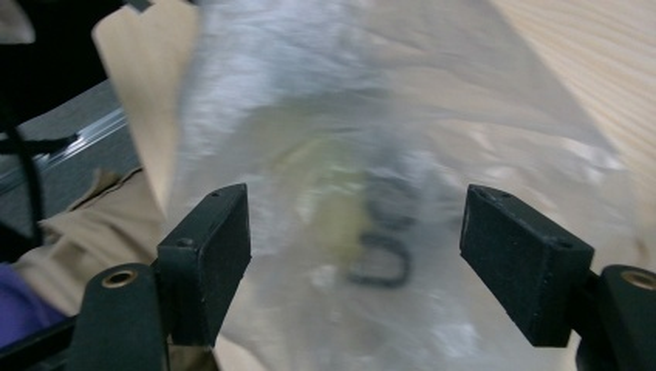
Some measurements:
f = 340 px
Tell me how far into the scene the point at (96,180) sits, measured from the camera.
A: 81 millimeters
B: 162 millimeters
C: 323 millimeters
C
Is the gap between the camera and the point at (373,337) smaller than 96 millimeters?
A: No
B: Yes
A
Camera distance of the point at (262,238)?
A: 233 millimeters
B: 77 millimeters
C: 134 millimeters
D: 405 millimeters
A
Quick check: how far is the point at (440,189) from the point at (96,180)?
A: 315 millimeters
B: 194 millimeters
A
